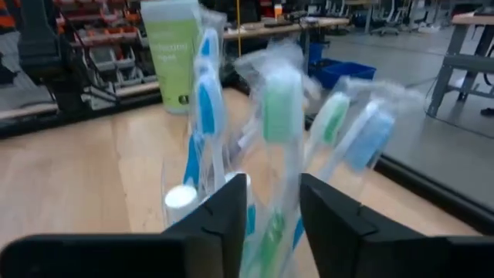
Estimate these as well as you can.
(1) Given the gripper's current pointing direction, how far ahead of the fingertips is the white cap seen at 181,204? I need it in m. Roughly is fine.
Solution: 0.04 metres
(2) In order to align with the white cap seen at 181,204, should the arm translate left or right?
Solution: left
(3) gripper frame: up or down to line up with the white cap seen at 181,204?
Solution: down
